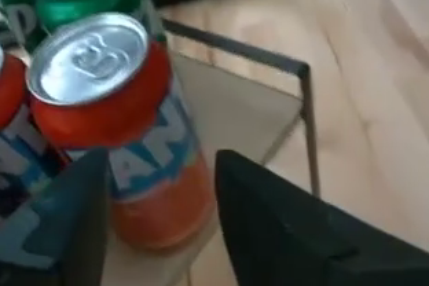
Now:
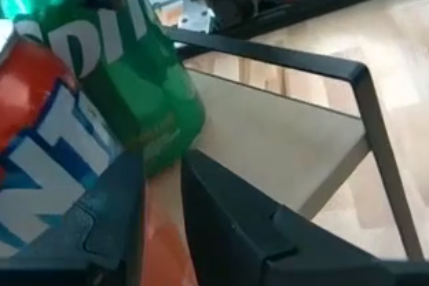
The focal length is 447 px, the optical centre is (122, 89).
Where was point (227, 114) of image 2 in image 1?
[198, 89]
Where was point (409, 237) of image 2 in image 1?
[314, 174]
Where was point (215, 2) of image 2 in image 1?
out of view
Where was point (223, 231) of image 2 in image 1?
on the gripper
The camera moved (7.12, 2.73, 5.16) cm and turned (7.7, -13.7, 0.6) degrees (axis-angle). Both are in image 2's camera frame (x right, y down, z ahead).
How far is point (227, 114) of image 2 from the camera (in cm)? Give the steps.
Same point in image 1: (198, 89)
Lens distortion: small
Without the rotation = (198, 89) rotated by (-7.7, 13.7, -0.6) degrees = (317, 151)
Parallax in x = 317 - 227 = 90 px
Pixels from centre = 317 - 122 = 195 px
Depth = (focal length × move right - pixels from centre × move ahead) / parallax = (447 × 7.12 - 195 × 5.16) / 90 = (3182.64 - 1006.2) / 90 = 2176.44 / 90 = 24.2 cm
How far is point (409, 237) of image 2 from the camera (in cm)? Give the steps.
Same point in image 1: (314, 174)
Lens distortion: small
Without the rotation = (314, 174) rotated by (-7.7, 13.7, -0.6) degrees = (471, 254)
Parallax in x = 471 - 409 = 62 px
Pixels from centre = 471 - 122 = 349 px
Depth = (focal length × move right - pixels from centre × move ahead) / parallax = (447 × 7.12 - 349 × 5.16) / 62 = (3182.64 - 1800.84) / 62 = 1381.8 / 62 = 22.3 cm
